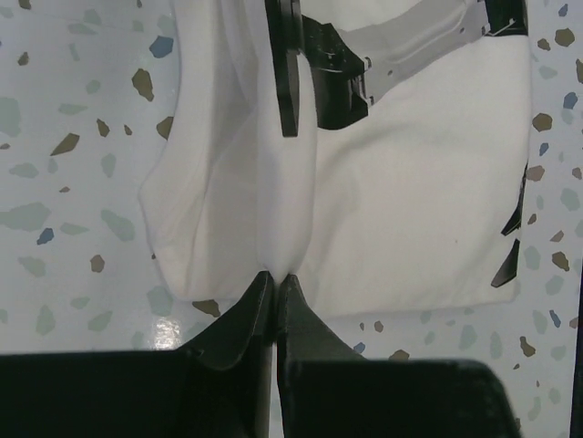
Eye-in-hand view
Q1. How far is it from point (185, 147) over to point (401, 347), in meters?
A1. 0.198

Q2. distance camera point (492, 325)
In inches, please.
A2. 10.6

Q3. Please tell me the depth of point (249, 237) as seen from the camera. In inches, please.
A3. 8.5

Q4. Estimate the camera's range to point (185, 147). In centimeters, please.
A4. 21.0

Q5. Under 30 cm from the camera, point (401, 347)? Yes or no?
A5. Yes.

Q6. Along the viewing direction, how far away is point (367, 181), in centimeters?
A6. 21.7

